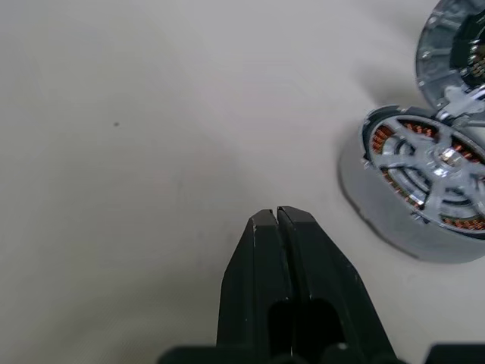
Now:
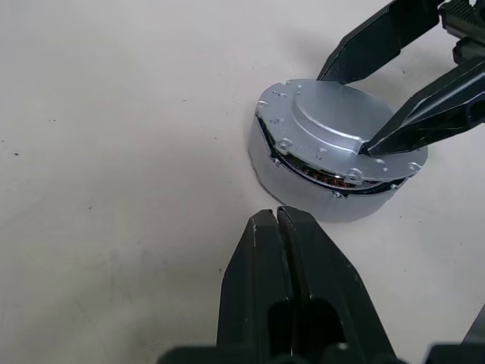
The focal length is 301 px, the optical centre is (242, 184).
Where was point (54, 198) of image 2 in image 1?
[138, 165]
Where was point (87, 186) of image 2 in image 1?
[169, 159]
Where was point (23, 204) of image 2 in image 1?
[109, 166]
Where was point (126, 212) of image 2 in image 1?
[204, 190]
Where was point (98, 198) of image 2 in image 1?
[178, 172]
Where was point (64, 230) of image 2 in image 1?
[144, 198]
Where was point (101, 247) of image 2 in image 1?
[179, 220]
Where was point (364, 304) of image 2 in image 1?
on the gripper
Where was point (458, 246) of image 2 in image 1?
out of view
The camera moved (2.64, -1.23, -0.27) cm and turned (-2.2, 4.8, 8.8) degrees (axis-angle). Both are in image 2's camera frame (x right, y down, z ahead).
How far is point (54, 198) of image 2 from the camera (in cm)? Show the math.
In image 1: (138, 165)
Lens distortion: small
Corrected for the turn = (138, 165) rotated by (2.2, -4.8, -8.8) degrees = (106, 171)
Shift in x = 106 − 54 = 52 px
Pixels from centre = 106 − 242 = -136 px
Depth = (focal length × move right − pixels from centre × move ahead) ÷ shift = (301 × 2.64 − (-136) × (-0.27)) ÷ 52 = (794.64 − 36.72) ÷ 52 = 757.92 ÷ 52 = 14.6 cm
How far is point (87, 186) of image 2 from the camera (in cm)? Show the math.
In image 1: (169, 159)
Lens distortion: small
Corrected for the turn = (169, 159) rotated by (2.2, -4.8, -8.8) degrees = (138, 160)
Shift in x = 138 − 87 = 51 px
Pixels from centre = 138 − 242 = -104 px
Depth = (focal length × move right − pixels from centre × move ahead) ÷ shift = (301 × 2.64 − (-104) × (-0.27)) ÷ 51 = (794.64 − 28.08) ÷ 51 = 766.56 ÷ 51 = 15.0 cm
